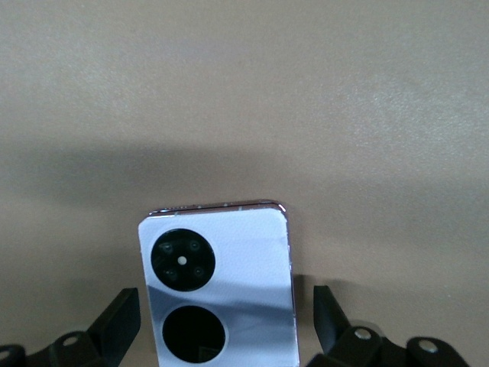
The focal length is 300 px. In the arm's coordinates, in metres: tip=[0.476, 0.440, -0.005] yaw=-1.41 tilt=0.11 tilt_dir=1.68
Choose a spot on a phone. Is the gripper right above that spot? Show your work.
Phone: at (218, 282)
Going straight down, the gripper lands at: (226, 292)
Offset right in the image ≈ 0.000 m
Offset up in the image ≈ 0.017 m
Image right, in the arm's axes = (cos(yaw), sin(yaw)) = (cos(-1.41), sin(-1.41)) = (0.160, -0.987)
Image up, in the arm's axes = (-sin(yaw), cos(yaw)) = (0.987, 0.160)
Move = offset right * image right + offset up * image up = 0.000 * (0.160, -0.987) + 0.017 * (0.987, 0.160) = (0.017, 0.003) m
New position = tip + move = (0.476, 0.440) + (0.017, 0.003) = (0.493, 0.443) m
Length of the move = sqrt(0.017^2 + 0.003^2) = 0.017 m
Lined up (within 0.02 m)? 0.017 < 0.02, so yes
